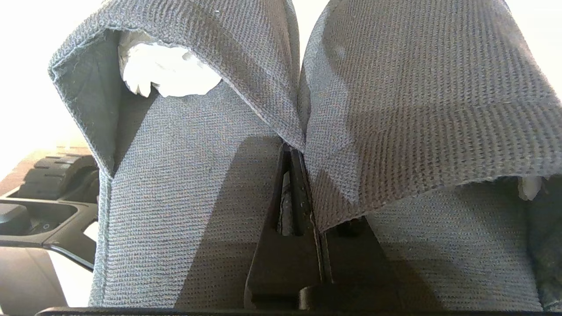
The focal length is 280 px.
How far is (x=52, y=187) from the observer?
0.372 m

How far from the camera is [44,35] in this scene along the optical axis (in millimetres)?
419

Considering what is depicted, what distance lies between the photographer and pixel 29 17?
1.345 feet

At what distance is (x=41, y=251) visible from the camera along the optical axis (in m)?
0.255

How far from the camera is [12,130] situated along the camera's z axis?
47.5 cm

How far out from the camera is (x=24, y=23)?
1.356 feet

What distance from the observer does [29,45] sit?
0.425m

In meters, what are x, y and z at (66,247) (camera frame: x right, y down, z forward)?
(-0.193, 0.079, 0.258)

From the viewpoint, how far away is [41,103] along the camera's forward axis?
45.7 centimetres

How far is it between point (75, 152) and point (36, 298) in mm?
278

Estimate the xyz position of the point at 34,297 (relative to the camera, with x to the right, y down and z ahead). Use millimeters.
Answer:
(-240, 134, 281)

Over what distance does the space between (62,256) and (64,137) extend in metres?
0.309

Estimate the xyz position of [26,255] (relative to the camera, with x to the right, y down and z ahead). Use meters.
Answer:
(-0.228, 0.085, 0.258)

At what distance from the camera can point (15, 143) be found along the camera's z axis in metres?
0.483
